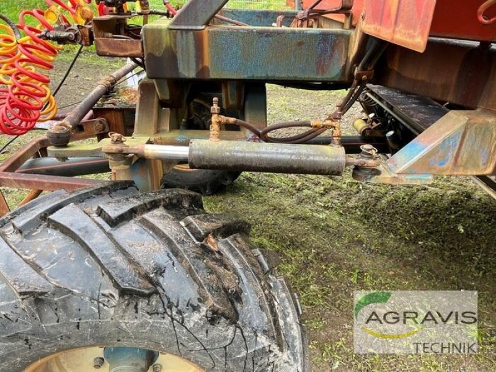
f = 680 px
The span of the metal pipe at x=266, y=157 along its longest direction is 40 centimeters.
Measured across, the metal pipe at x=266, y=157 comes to 7 centimeters.
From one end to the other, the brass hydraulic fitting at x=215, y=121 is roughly 11 centimeters.
